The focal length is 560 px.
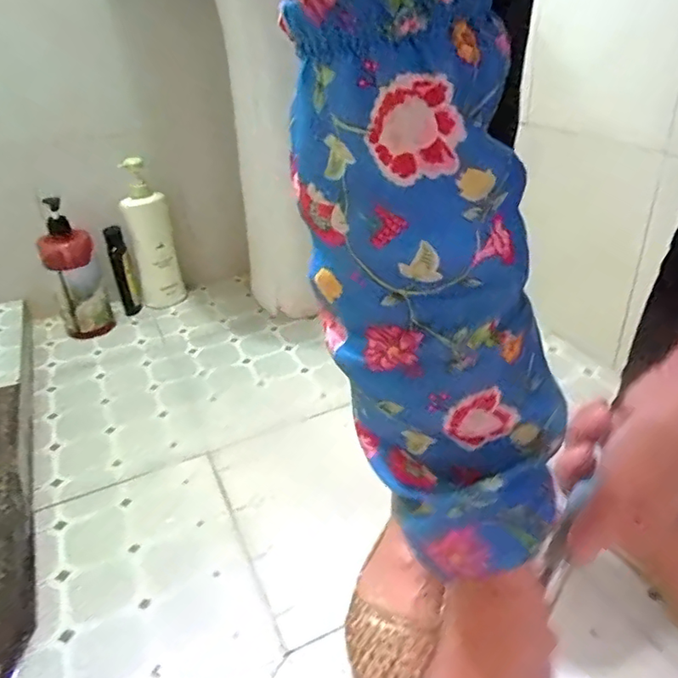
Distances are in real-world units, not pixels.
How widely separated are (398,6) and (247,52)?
75.0 cm

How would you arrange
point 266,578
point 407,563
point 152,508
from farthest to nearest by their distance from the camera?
1. point 152,508
2. point 266,578
3. point 407,563

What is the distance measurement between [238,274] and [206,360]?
31.3 cm

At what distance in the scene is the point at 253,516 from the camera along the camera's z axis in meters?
0.638

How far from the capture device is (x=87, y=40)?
107.8 centimetres

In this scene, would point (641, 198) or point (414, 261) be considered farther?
point (641, 198)

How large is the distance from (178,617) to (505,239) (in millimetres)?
487

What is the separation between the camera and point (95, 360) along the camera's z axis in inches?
35.17

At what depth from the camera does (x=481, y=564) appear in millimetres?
269

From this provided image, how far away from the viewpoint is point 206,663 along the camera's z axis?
0.493 m

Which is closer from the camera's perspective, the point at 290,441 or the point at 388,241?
the point at 388,241

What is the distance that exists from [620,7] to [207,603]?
767 millimetres

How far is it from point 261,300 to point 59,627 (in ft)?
2.029

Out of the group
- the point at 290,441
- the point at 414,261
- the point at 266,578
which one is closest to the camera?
the point at 414,261

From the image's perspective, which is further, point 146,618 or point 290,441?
point 290,441

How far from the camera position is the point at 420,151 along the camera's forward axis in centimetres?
18.8

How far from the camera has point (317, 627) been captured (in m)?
0.523

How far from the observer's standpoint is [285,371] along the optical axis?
2.850 ft

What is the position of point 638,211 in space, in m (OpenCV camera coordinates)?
(0.372, -0.159, 0.695)

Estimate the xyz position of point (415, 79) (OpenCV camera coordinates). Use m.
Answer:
(0.025, -0.084, 0.182)

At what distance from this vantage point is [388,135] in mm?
188

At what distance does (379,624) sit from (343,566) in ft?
0.337

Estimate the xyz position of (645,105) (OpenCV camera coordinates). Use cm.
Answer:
(35.8, -27.3, 65.5)
